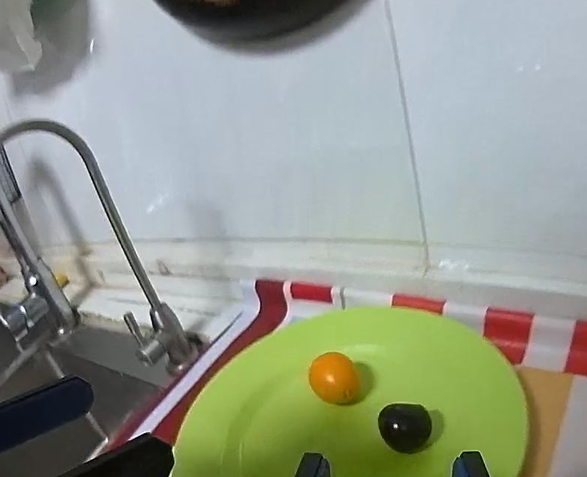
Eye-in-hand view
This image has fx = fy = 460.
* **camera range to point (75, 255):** 65.0 centimeters.
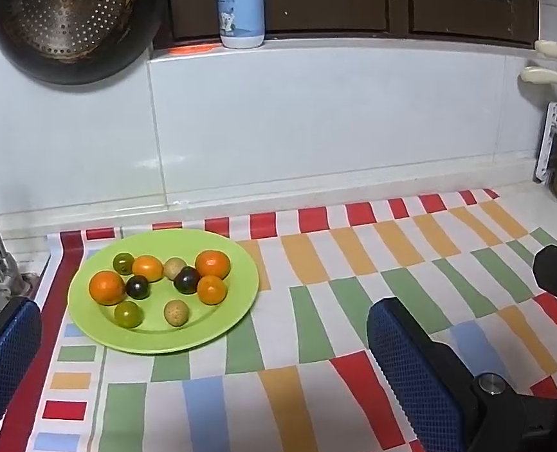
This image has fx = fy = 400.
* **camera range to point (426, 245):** 52.6 centimeters.
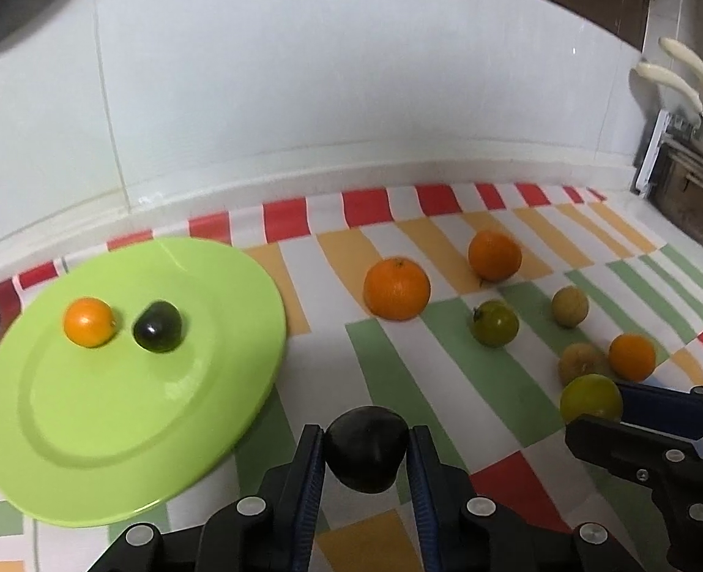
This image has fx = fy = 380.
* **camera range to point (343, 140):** 32.4 centimeters.
